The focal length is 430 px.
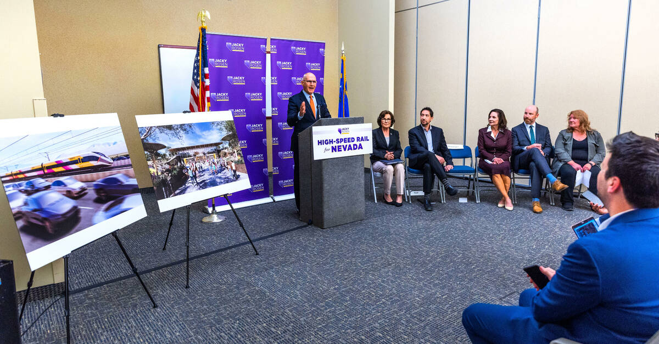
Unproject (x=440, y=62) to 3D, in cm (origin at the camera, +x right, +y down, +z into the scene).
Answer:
(194, -192, 754)

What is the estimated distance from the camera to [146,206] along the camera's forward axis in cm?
579

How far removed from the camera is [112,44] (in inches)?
237

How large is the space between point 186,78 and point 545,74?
17.7 feet

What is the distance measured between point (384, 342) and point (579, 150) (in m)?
4.37

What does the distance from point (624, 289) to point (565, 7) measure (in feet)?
19.5

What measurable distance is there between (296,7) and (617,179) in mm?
7227

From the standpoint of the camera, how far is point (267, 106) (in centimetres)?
728

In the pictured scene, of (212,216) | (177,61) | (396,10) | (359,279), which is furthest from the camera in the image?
(396,10)

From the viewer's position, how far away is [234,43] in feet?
17.9

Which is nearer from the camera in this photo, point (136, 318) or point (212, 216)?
point (136, 318)

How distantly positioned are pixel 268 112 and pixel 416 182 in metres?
2.77

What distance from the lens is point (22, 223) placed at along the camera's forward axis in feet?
7.28

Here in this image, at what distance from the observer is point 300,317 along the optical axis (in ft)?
9.13

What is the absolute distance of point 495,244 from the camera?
4.15 m

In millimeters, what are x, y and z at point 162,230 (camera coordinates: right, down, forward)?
(-1832, 638, 4715)

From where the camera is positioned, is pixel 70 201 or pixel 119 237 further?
pixel 119 237

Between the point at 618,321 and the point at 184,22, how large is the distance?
6.71m

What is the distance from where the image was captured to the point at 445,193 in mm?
6363

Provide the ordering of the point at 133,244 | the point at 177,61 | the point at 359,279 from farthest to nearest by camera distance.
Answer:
1. the point at 177,61
2. the point at 133,244
3. the point at 359,279

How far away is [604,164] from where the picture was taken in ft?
4.88

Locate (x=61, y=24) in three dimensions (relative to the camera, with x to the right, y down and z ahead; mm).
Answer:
(-3484, -1911, 5590)
